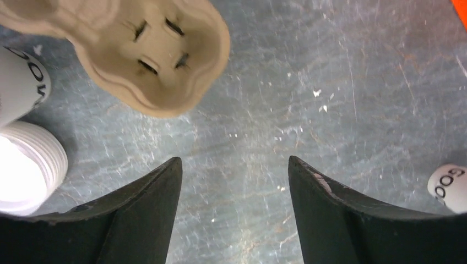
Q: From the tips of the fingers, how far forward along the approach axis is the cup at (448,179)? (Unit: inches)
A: 3.7 in
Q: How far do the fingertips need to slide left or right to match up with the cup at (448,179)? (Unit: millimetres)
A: right: 330 mm
